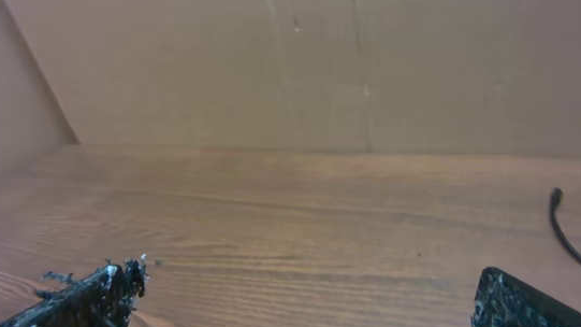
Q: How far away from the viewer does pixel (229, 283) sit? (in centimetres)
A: Pixel (229, 283) sits about 42.4 centimetres away.
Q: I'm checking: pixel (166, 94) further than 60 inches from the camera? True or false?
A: false
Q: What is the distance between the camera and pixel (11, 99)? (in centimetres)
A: Roughly 92.9 centimetres.
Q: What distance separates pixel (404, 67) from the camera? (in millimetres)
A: Its depth is about 514 millimetres.
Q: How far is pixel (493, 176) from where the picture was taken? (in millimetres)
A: 479 millimetres from the camera.
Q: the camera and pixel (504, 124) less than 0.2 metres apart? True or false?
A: false
